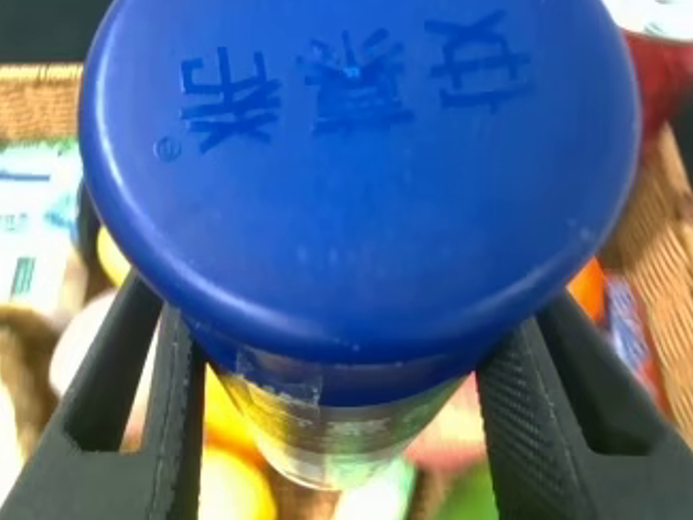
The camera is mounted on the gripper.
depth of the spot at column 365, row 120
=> 6.7 cm
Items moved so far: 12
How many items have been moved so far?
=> 12 items
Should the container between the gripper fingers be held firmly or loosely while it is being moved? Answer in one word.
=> Firmly
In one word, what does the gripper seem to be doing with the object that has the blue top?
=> Grasping
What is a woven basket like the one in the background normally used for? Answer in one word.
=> Storage
